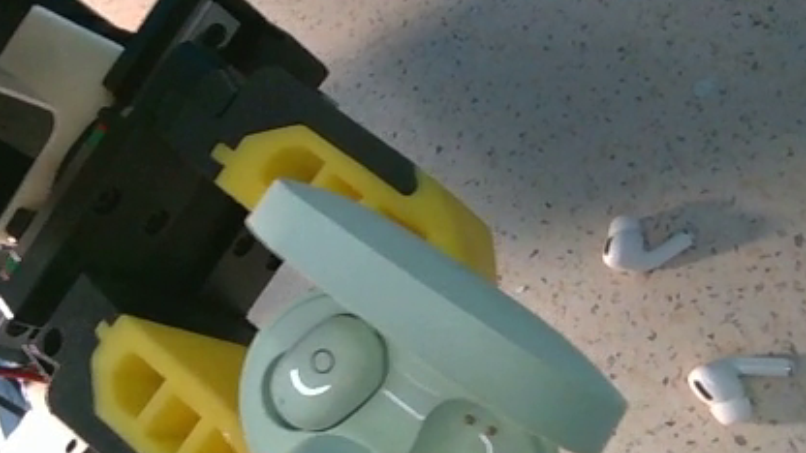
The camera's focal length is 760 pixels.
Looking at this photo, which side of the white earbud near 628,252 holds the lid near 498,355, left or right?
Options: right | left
left
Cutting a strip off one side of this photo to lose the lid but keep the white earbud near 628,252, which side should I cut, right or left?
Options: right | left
left
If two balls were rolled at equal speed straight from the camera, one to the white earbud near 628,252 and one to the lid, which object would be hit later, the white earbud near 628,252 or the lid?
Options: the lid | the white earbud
the white earbud
